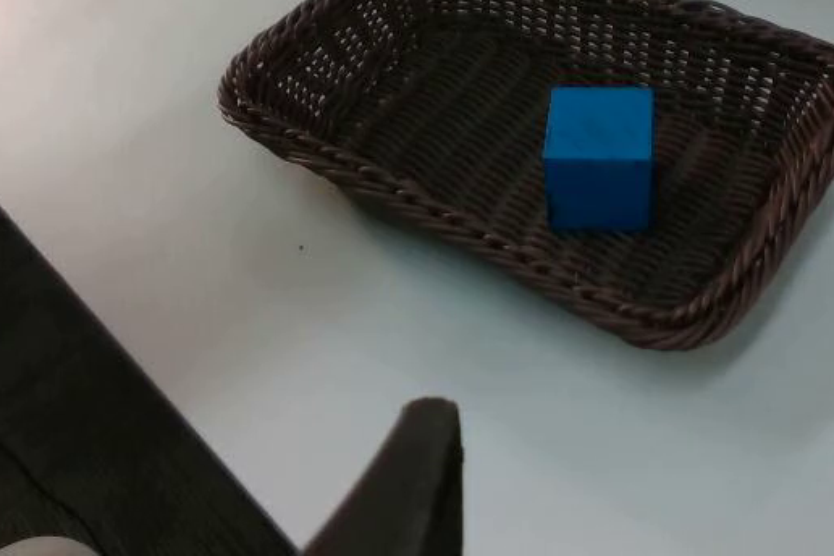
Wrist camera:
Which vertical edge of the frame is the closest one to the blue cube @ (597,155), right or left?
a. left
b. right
b
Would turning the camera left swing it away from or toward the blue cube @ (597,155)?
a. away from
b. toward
a
